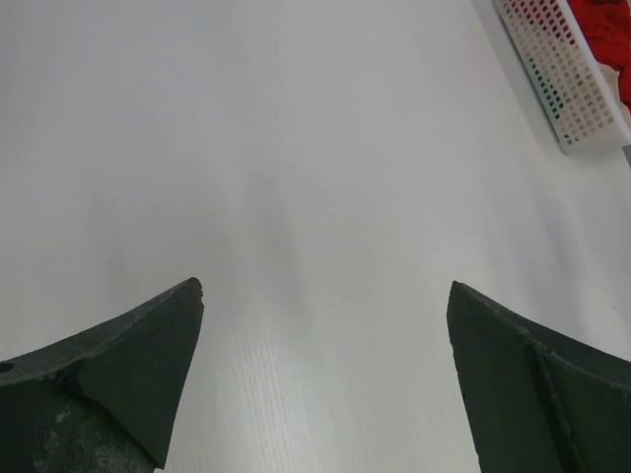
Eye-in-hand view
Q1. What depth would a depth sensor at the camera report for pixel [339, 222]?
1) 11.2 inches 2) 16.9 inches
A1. 2

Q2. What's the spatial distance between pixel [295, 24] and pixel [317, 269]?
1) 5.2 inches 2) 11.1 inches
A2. 2

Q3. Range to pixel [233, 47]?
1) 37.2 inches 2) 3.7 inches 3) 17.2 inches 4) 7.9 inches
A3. 3

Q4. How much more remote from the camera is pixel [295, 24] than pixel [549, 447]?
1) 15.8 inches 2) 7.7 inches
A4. 1

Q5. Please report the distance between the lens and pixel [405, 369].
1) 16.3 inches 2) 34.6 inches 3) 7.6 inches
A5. 1

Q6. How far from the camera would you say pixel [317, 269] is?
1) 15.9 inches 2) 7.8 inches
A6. 1

